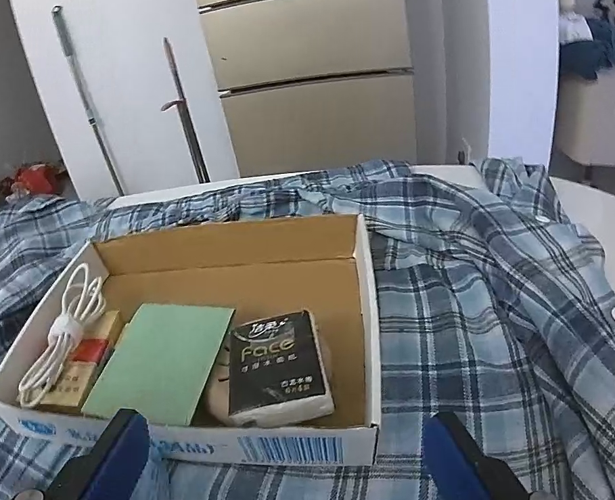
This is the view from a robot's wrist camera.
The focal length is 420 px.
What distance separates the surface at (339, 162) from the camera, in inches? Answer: Around 46.1in
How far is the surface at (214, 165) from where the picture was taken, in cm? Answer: Around 145.0cm
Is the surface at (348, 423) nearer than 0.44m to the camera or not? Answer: Yes
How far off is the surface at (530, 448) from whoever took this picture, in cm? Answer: Around 18.1cm
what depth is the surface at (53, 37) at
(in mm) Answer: Around 1349mm
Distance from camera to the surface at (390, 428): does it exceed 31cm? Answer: No
